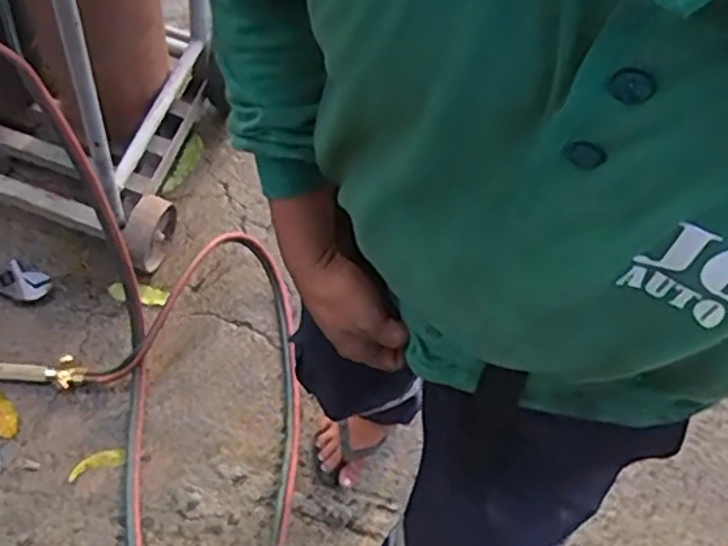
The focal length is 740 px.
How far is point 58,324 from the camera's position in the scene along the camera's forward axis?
1423mm

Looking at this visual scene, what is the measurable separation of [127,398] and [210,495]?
24.1 cm

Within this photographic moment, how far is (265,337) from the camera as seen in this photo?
4.827 feet

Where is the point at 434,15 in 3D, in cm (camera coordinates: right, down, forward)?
(2.2, -8.4, 24.3)

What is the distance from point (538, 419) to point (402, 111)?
399 millimetres

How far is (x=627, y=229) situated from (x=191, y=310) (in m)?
1.284

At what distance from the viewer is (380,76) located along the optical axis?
0.281 metres

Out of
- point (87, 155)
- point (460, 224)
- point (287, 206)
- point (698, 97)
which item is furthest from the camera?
point (87, 155)

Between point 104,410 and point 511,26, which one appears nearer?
point 511,26

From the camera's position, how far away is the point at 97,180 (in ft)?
3.880

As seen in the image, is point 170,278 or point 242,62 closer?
point 242,62

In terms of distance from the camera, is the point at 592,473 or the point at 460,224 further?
the point at 592,473

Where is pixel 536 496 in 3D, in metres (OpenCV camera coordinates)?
(0.151, 0.199, 0.680)

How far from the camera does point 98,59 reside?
1.135 m

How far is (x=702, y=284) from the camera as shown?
0.264 m

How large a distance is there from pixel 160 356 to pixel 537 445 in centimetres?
94.0

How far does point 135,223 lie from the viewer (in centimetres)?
133.3

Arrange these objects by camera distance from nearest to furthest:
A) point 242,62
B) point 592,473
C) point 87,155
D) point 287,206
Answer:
point 242,62 < point 287,206 < point 592,473 < point 87,155

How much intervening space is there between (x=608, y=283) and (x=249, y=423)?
116.2 cm

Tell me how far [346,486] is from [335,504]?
3.9 cm

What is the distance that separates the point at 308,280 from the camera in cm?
56.4

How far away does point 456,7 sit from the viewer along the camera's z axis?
0.236m

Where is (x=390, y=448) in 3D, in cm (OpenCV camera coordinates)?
(4.8, 33.2, 141.5)
